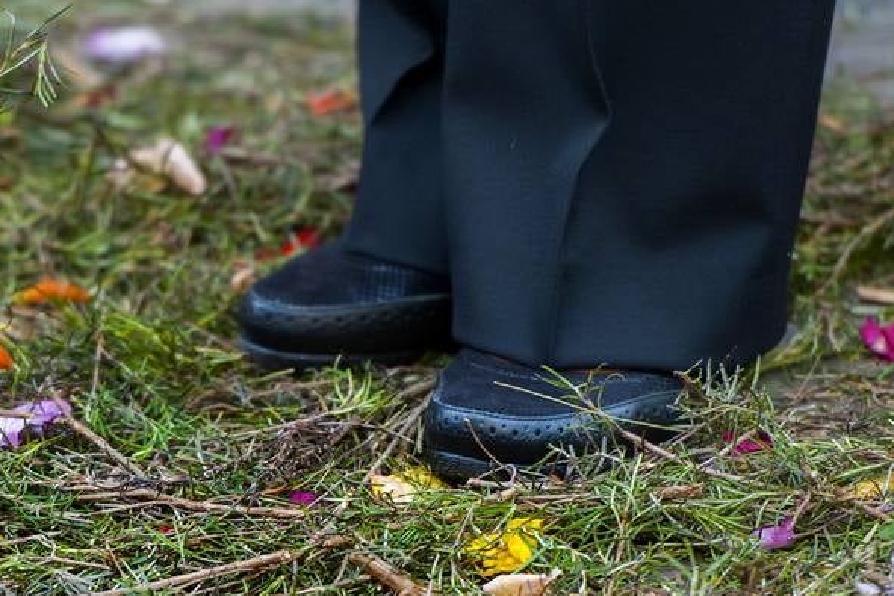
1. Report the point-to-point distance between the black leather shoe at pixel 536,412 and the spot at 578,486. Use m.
About 0.07 metres
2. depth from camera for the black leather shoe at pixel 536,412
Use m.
About 1.89 metres
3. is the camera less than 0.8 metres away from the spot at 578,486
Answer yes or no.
No
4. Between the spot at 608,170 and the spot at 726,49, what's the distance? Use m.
About 0.10 metres
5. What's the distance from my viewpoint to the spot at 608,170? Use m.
About 1.92 metres
